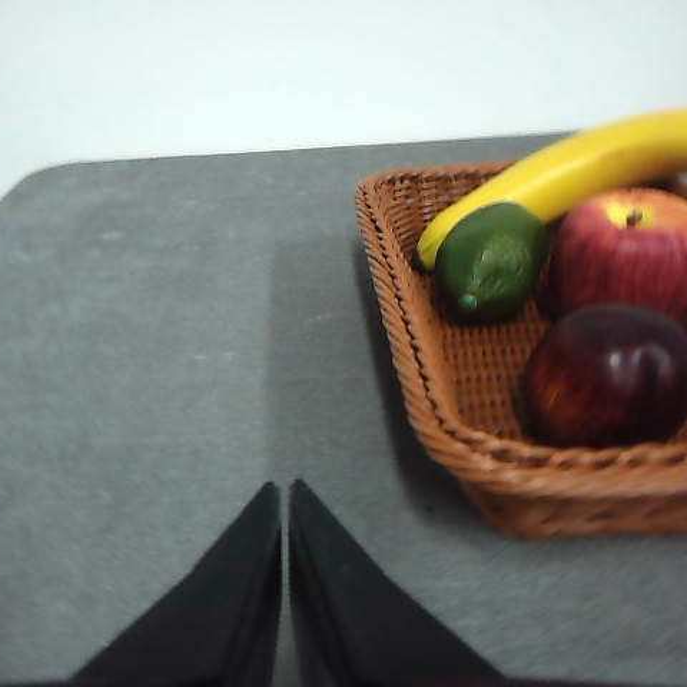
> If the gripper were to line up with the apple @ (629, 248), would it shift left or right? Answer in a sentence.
To line up with the apple @ (629, 248), the gripper must shift right.
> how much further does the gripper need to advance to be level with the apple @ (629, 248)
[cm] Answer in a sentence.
Only counting the approach direction, the apple @ (629, 248) is forward of the fingertip plane by 19.9 cm.
